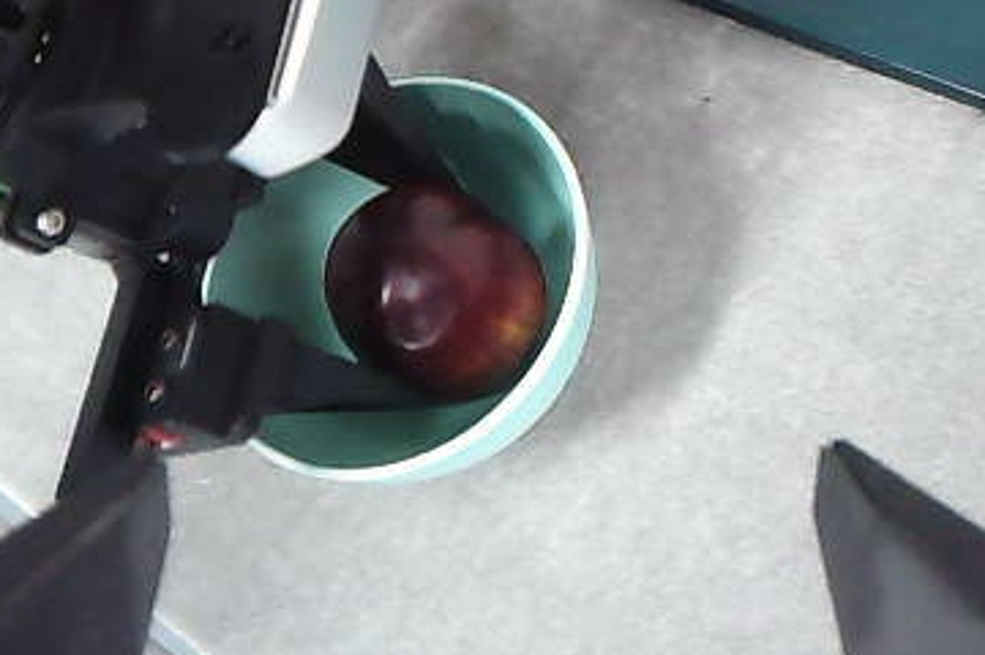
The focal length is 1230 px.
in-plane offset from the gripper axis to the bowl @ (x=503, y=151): right: 0.3 centimeters and down: 4.7 centimeters
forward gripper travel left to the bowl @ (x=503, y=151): 23.5 centimeters
